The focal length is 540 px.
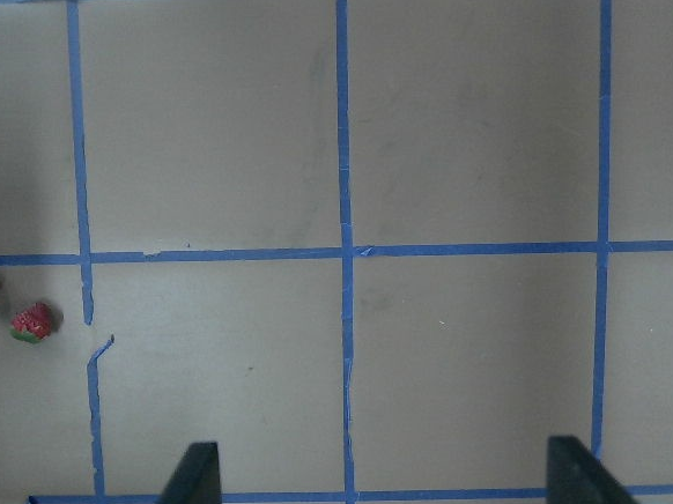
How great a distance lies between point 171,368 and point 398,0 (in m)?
0.394

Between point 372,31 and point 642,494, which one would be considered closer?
point 372,31

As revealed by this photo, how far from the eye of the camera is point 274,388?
506 millimetres

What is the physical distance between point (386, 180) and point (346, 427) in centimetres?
23.5

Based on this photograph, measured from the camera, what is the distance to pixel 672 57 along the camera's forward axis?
18.71 inches

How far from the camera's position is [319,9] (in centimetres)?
47.7

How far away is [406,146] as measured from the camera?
48.6cm

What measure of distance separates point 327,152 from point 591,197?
24.3 cm

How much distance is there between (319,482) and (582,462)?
429 mm

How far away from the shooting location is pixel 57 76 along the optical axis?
485 millimetres

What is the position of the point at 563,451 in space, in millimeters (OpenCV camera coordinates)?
(58, 51, 135)

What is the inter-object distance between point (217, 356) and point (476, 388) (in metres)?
0.245

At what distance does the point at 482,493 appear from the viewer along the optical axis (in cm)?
51.1

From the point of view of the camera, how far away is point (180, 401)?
508mm

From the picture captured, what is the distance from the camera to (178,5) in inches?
18.85

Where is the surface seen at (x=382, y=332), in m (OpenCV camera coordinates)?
(0.043, 0.075, 0.500)

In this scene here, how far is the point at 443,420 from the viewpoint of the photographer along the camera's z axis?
50.6 centimetres

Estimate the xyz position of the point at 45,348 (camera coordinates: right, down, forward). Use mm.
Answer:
(-274, 91, 505)

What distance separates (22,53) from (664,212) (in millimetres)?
598
